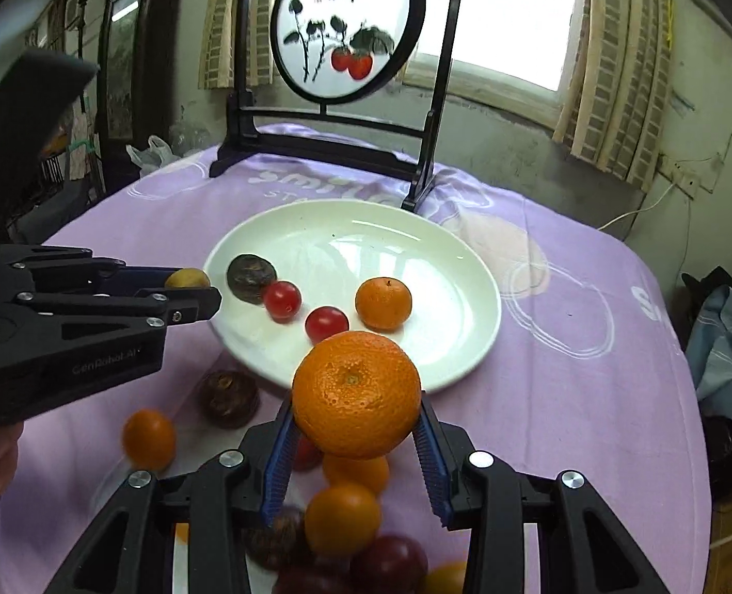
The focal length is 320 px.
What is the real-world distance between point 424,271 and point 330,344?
0.224 meters

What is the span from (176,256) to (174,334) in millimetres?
118

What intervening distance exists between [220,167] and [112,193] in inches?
59.88

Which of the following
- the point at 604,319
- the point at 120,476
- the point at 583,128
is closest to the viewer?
the point at 120,476

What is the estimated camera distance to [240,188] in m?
0.422

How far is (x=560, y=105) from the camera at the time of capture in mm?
720

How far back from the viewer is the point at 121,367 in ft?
0.244

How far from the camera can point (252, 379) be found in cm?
19.5

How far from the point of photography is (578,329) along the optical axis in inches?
11.07

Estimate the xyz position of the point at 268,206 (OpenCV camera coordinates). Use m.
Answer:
(-0.125, -0.118, 0.385)

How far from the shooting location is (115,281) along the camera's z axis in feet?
0.418

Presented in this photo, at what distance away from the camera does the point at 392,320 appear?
23.8 centimetres

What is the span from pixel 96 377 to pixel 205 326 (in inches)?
7.17

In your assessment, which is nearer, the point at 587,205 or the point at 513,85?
the point at 513,85

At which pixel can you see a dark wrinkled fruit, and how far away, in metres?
[229,398], 0.176 metres

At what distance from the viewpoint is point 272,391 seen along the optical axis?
0.206 m

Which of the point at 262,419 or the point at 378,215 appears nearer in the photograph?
the point at 262,419

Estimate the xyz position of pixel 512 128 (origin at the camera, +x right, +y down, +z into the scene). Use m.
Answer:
(0.464, -0.542, 0.834)
